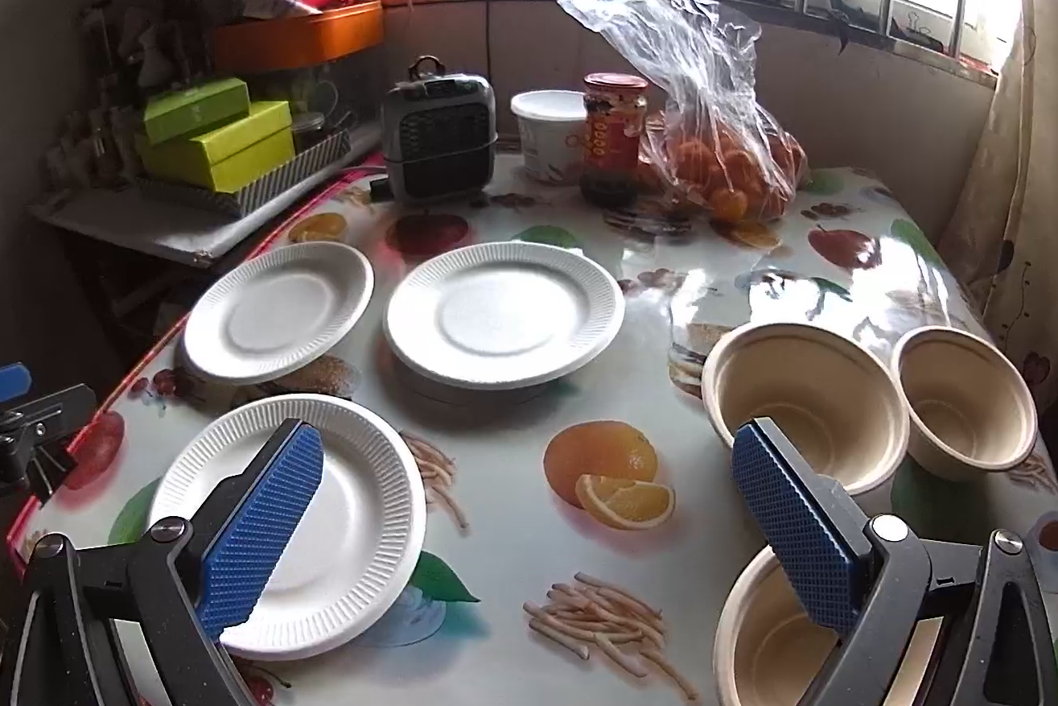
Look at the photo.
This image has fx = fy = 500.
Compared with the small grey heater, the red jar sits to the right in the photo.
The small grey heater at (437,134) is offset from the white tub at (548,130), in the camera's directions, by 11.4 centimetres to the left, 1.9 centimetres down and 5.1 centimetres back.
